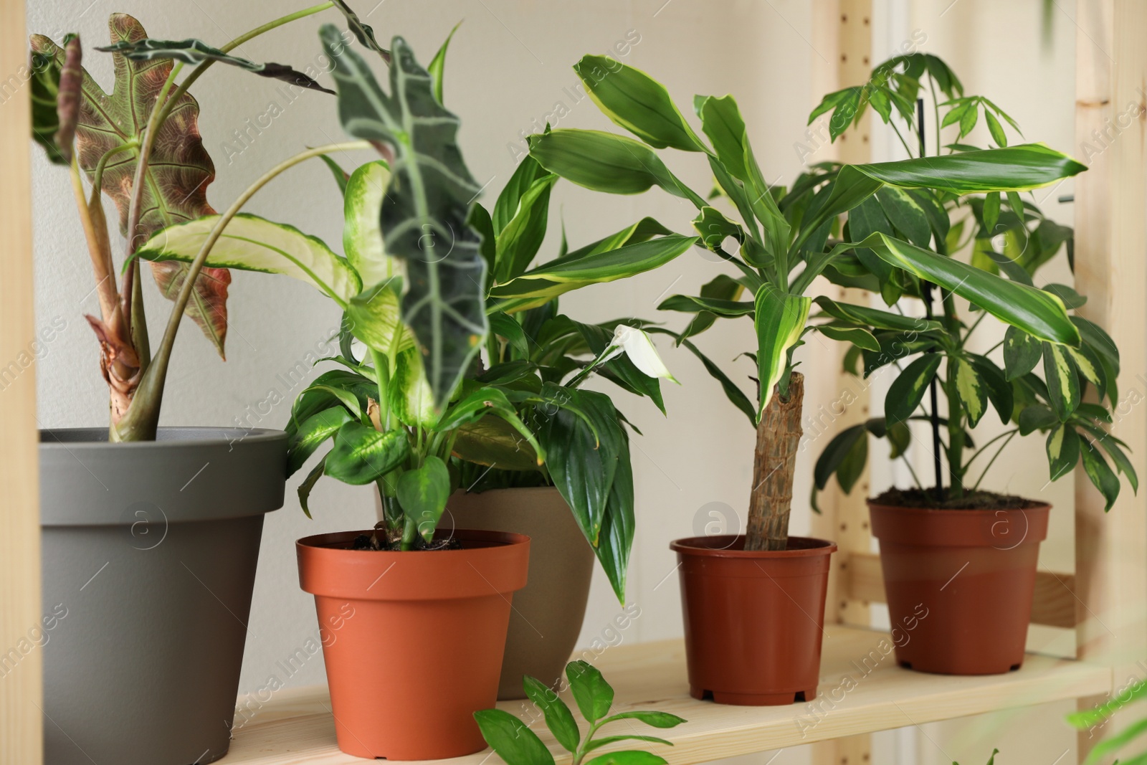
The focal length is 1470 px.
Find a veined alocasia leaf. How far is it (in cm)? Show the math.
Pixel: (420, 206)
Edges: (330, 24), (462, 375)
Size in the image = √((462 − 330)² + (375 − 24)²) = 375 px
Physical size ≈ 20.2 cm
Distance from the camera = focal length × physical size / size in the image = 1470 × 20.2 / 375 = 79.2 cm
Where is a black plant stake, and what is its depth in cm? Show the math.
Pixel: (930, 315)
Edges: (920, 99), (938, 501)
Size in the image = √((938 − 920)² + (501 − 99)²) = 402 px
Physical size ≈ 36.3 cm
Distance from the camera = focal length × physical size / size in the image = 1470 × 36.3 / 402 = 132.7 cm
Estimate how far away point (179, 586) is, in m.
0.952
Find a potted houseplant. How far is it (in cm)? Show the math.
Pixel: (778, 277)
Edges: (732, 97), (773, 703)
Size in the image = √((773 − 732)² + (703 − 97)²) = 607 px
Physical size ≈ 46.4 cm
Distance from the camera = focal length × physical size / size in the image = 1470 × 46.4 / 607 = 112.4 cm
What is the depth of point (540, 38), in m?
1.440
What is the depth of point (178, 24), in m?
1.238
